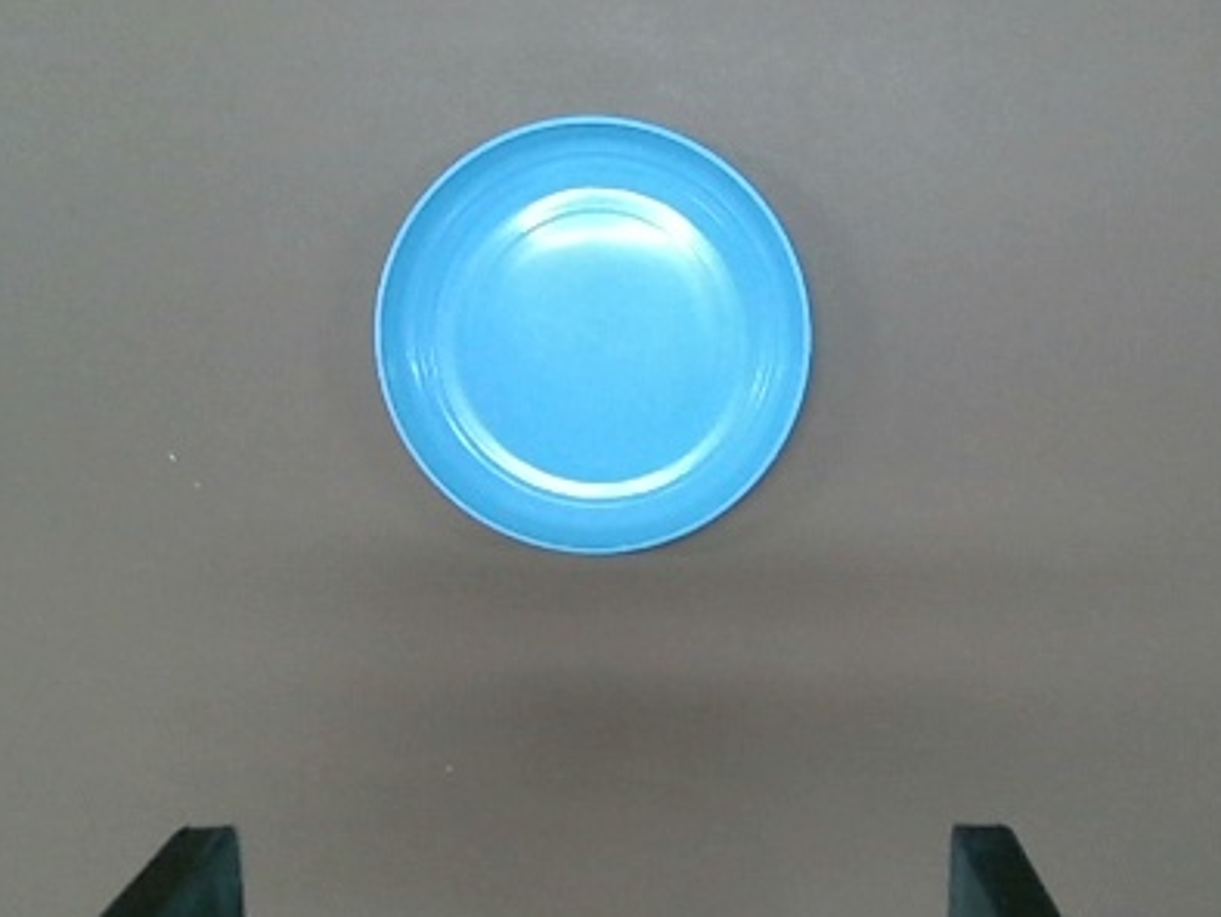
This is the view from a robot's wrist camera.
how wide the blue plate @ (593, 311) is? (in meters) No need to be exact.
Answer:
0.20
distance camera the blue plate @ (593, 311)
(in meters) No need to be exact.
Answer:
0.56
